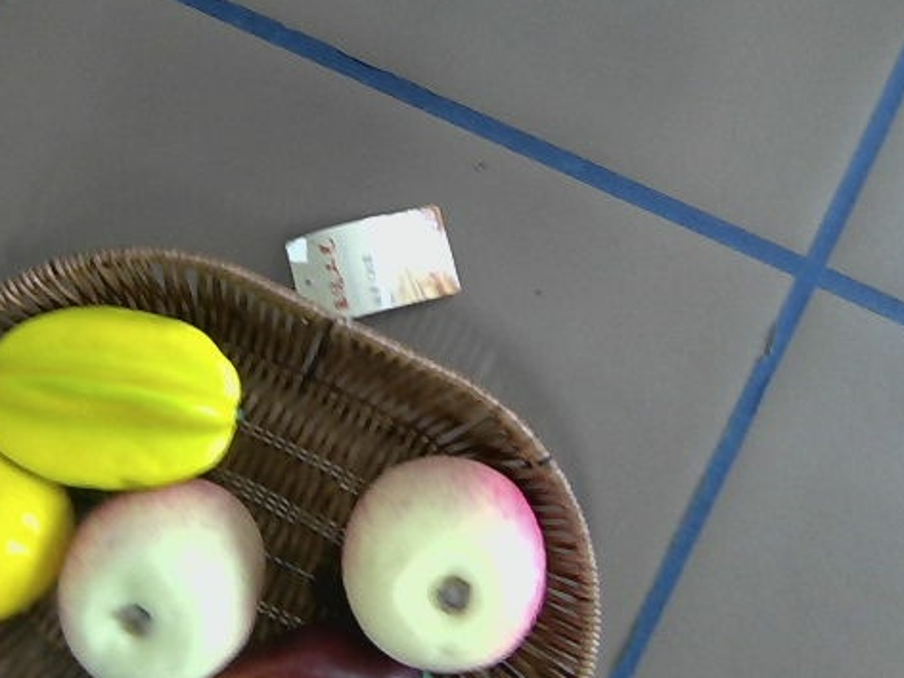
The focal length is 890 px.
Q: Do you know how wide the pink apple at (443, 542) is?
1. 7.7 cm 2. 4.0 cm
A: 1
